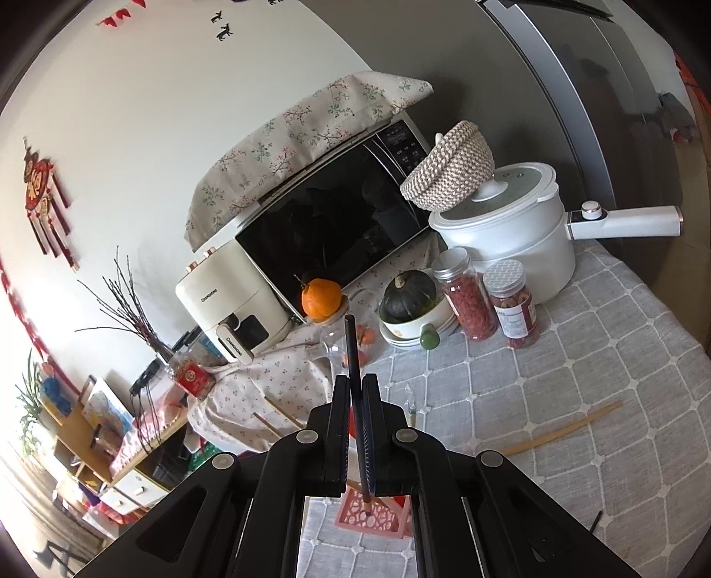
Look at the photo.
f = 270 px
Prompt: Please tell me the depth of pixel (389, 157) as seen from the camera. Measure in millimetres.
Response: 504 millimetres

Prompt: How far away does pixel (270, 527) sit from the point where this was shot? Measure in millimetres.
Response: 41 millimetres

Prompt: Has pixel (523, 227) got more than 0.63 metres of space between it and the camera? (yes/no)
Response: no

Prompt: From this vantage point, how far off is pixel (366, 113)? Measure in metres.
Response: 0.439 metres

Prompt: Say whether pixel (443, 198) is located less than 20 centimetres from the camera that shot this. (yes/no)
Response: no

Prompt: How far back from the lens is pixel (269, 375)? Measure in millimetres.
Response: 642 millimetres

